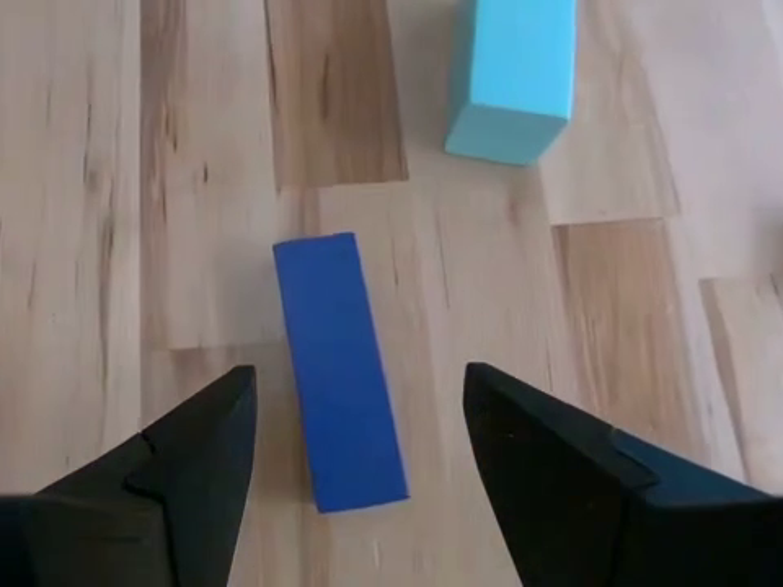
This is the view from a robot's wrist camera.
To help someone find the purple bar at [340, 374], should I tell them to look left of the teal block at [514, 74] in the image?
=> yes
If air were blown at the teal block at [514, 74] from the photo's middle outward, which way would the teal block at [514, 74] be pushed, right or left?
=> right
